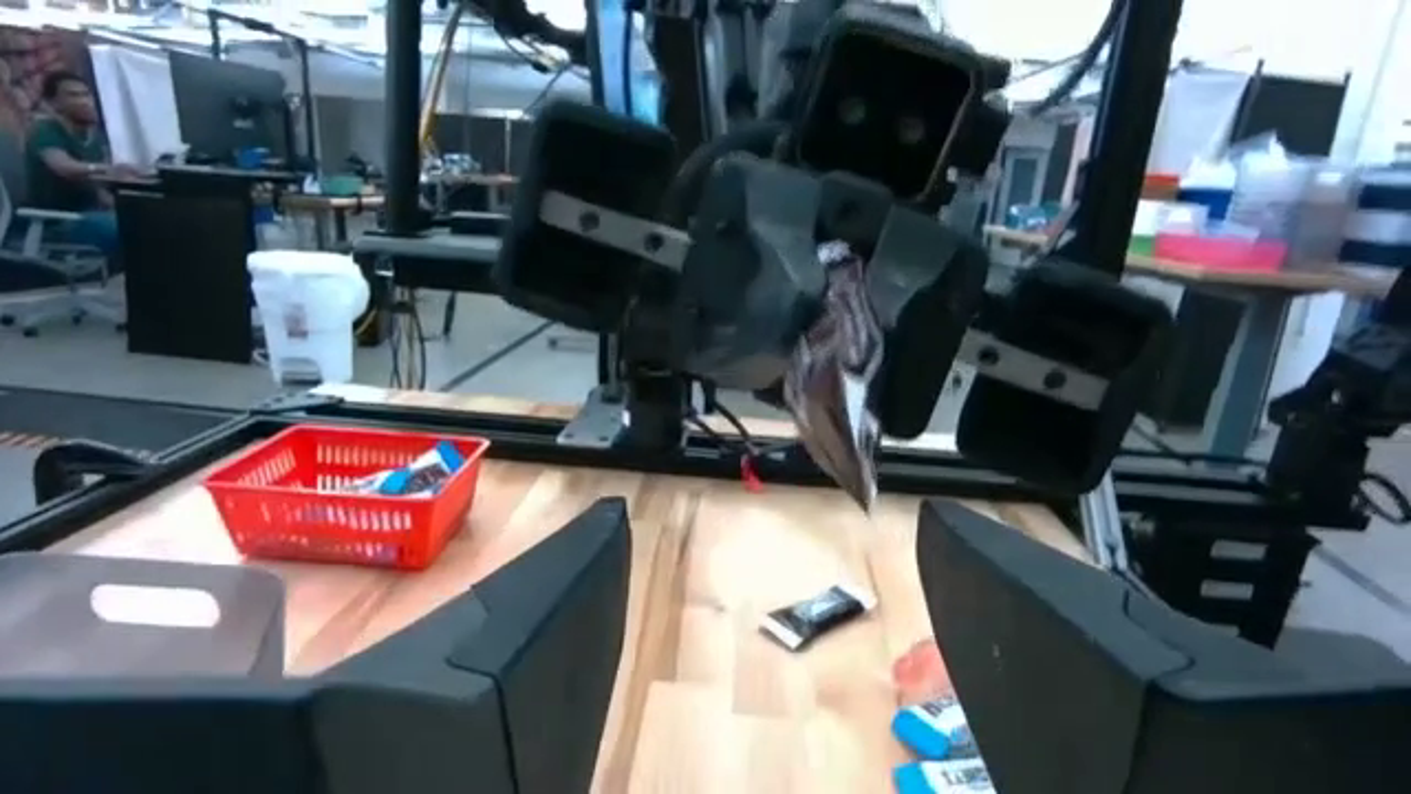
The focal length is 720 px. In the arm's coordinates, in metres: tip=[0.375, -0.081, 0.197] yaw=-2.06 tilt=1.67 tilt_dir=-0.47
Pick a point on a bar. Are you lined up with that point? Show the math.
Bar: at (838, 378)
Where the gripper would land if lowered vertically: below the picture
Offset right in the picture ≈ 0.011 m
Offset up in the picture ≈ 0.025 m
Picture right, in the arm's axes = (cos(yaw), sin(yaw)) = (cos(-2.06), sin(-2.06)) = (-0.470, -0.883)
Picture up, in the arm's axes = (-sin(yaw), cos(yaw)) = (0.883, -0.470)
Move = offset right × picture right + offset up × picture up = 0.011 × (-0.470, -0.883) + 0.025 × (0.883, -0.470) = (0.017, -0.021) m
Target = tip + move = (0.375, -0.081) + (0.017, -0.021) = (0.392, -0.102) m
Distance to move = √(0.017² + (-0.021)²) = 0.027 m
Lined up (within 0.02 m)? 0.027 ≥ 0.02, so no
